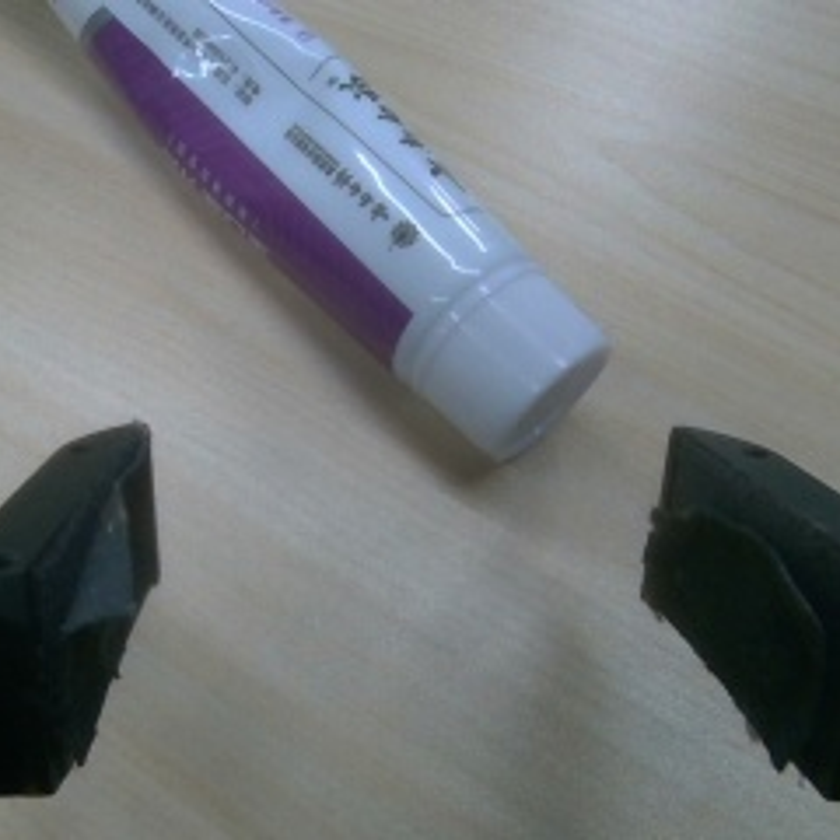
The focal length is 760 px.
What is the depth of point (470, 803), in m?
0.112
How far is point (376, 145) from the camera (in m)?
0.131
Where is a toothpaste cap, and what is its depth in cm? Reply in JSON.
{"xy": [512, 362], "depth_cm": 11.6}
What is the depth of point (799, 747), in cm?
6.9
